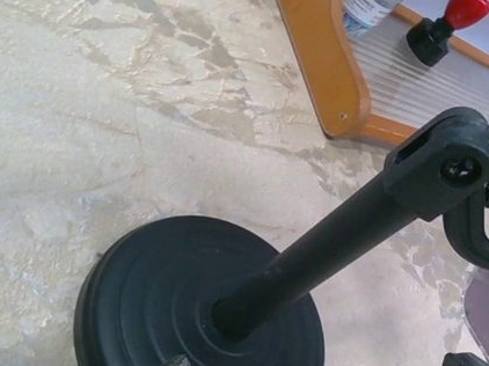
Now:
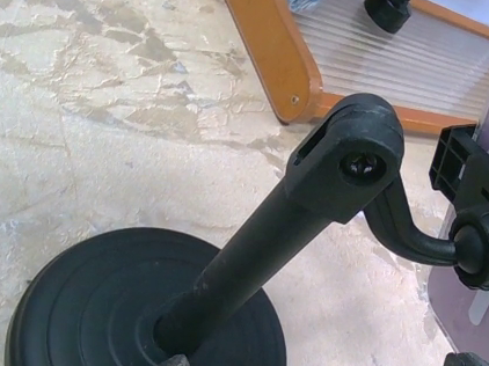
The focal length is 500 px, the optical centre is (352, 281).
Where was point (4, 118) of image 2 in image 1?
[86, 102]
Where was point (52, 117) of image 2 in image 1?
[127, 106]
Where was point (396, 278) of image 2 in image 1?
[422, 294]
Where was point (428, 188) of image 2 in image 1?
hidden
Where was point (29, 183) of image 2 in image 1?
[104, 164]
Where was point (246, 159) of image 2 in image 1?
[294, 166]
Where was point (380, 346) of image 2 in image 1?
[405, 356]
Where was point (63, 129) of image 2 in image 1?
[136, 118]
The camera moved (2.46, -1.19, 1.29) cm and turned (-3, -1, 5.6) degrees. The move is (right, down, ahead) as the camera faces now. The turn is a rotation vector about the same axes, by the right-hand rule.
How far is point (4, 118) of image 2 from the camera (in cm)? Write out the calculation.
In image 1: (86, 102)
Lens distortion: too large to triangulate
Depth ≈ 21.9 cm
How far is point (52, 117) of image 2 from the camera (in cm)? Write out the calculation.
In image 1: (127, 106)
Lens distortion: small
Without the rotation = (127, 106) rotated by (3, 1, -5.6) degrees = (116, 100)
Disparity in x = 116 - 52 = 64 px
Pixels from centre = 116 - 352 = -236 px
Depth = (focal length × move right - pixels from centre × move ahead) / disparity = (500 × 2.46 - (-236) × 1.29) / 64 = (1230 - (-304.44)) / 64 = 1534.44 / 64 = 24.0 cm
